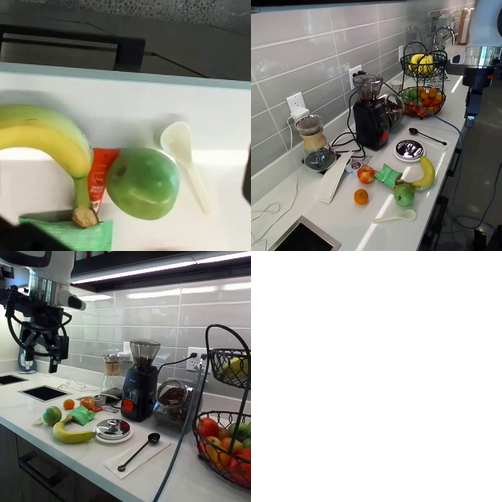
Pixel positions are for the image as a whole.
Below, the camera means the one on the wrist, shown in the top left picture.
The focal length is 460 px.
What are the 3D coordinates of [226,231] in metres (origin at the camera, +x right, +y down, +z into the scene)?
(0.123, 0.133, 0.620)

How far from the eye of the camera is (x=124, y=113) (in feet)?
1.60

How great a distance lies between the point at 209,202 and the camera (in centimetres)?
58.8

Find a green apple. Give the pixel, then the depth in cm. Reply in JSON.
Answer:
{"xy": [144, 183], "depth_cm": 47.0}

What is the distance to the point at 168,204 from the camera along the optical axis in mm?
479

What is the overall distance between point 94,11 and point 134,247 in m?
0.95

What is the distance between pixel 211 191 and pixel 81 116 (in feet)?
0.67

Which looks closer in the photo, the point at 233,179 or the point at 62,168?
the point at 62,168

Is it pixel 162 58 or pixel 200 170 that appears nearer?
pixel 200 170

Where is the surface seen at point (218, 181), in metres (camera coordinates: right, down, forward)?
(0.106, 0.066, 0.581)

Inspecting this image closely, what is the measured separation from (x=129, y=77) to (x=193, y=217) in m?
0.21

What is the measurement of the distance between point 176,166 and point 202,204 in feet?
0.36

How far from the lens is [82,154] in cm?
44.5

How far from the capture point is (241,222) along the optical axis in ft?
2.05

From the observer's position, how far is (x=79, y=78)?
450 mm

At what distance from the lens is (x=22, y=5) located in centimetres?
125.6

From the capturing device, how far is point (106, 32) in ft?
2.01
